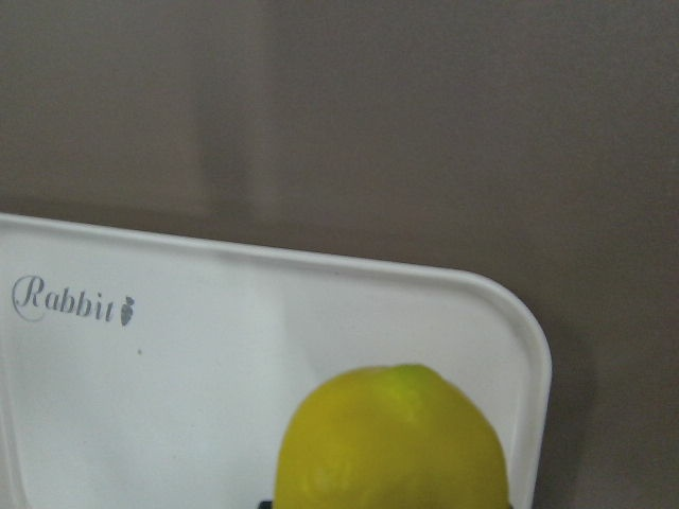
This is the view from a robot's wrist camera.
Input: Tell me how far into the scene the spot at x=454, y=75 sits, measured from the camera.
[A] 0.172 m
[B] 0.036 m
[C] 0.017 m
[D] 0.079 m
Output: [A] 0.172 m
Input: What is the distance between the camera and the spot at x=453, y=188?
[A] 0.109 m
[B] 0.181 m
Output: [B] 0.181 m
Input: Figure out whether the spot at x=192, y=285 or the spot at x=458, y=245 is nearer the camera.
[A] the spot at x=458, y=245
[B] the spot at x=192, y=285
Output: [A] the spot at x=458, y=245
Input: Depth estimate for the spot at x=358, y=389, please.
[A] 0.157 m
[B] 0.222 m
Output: [A] 0.157 m
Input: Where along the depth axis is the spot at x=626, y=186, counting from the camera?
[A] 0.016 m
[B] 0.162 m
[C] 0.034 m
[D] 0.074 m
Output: [B] 0.162 m
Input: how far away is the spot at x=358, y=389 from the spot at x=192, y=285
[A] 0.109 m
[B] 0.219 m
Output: [A] 0.109 m
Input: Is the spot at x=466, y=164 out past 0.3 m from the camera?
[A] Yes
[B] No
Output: [B] No
